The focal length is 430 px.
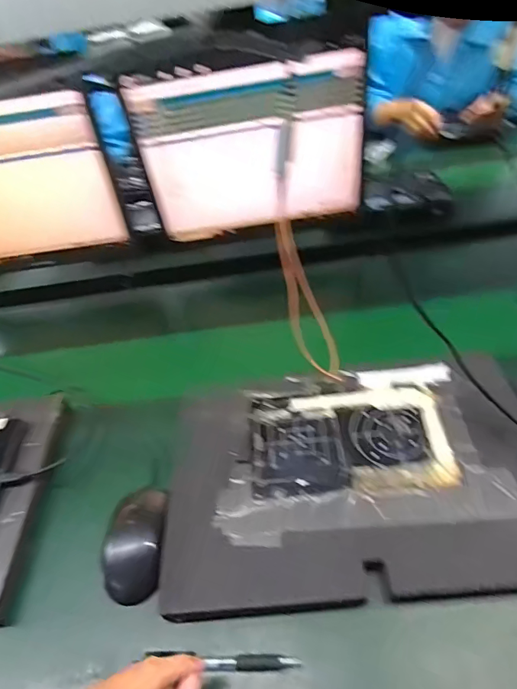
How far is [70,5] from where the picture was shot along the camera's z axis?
0.323 metres

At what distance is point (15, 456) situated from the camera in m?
0.497

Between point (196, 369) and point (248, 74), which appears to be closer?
point (248, 74)

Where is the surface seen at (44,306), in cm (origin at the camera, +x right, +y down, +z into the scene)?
(-41.9, -7.5, 85.3)

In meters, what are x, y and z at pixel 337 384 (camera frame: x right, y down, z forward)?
(0.097, 0.049, 0.533)

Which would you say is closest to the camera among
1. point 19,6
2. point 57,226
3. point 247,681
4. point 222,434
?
point 19,6

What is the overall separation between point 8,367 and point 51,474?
25.7cm

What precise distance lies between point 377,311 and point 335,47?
1.351 feet

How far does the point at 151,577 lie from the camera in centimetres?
41.1

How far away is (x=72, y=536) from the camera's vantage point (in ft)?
1.532

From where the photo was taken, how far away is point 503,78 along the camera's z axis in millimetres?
1166

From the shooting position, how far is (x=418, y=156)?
3.574ft

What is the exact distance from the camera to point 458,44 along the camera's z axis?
45.74 inches

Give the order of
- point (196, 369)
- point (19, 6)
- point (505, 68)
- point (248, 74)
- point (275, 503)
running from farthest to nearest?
point (505, 68) > point (196, 369) > point (248, 74) > point (275, 503) > point (19, 6)

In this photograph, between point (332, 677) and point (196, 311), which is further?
point (196, 311)

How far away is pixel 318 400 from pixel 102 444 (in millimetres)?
265

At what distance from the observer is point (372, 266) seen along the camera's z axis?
0.840 m

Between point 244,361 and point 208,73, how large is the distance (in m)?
0.453

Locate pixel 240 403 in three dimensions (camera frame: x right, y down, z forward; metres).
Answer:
(-0.022, 0.072, 0.525)

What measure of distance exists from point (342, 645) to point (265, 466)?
17.1cm

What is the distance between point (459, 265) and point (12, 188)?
0.846 metres

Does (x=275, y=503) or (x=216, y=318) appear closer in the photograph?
(x=275, y=503)

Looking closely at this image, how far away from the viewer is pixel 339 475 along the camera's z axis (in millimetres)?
449
